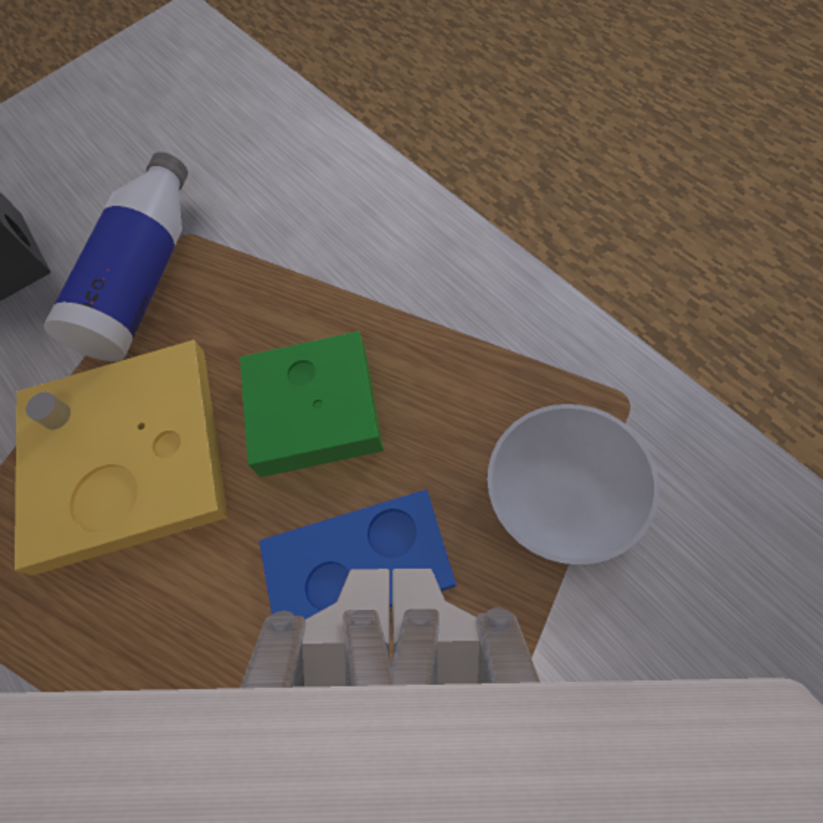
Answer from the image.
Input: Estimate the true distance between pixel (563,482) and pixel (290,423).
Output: 0.181 m
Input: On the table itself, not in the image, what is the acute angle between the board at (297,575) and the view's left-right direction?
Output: 16°
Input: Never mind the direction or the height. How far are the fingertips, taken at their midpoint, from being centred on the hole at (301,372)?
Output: 0.203 m
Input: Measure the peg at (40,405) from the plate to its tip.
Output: 0.018 m
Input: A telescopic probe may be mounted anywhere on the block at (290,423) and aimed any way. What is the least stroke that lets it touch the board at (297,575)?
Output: 0.037 m
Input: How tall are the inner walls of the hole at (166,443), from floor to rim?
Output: 0.004 m
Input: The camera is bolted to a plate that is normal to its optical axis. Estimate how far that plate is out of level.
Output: 25°
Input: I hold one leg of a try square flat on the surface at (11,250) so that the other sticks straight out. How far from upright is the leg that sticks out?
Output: 90°
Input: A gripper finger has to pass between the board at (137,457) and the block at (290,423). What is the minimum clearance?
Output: 0.026 m
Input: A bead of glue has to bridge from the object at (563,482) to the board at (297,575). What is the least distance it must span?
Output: 0.038 m
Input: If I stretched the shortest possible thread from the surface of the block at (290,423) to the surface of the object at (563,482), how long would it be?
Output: 0.073 m
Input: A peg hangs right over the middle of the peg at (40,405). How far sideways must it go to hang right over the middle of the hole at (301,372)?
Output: 0.179 m
